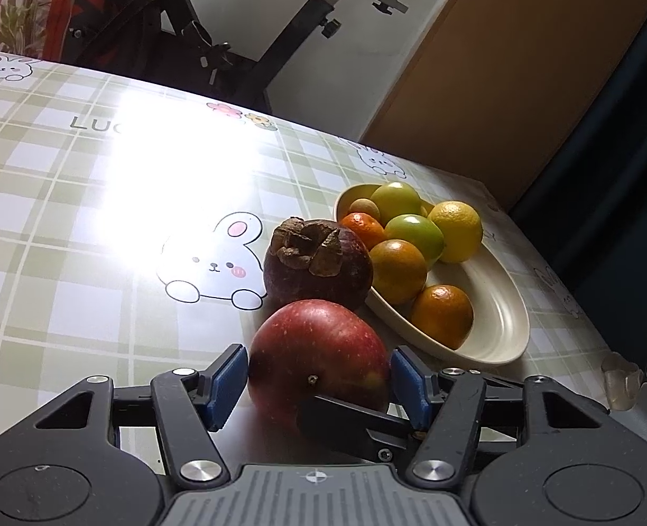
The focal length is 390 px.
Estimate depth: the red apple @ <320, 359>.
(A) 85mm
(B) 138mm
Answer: B
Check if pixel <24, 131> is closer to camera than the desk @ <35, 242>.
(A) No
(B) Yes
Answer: A
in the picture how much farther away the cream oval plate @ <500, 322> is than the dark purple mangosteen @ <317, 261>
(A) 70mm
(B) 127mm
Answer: B
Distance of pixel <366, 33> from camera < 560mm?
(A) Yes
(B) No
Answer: B
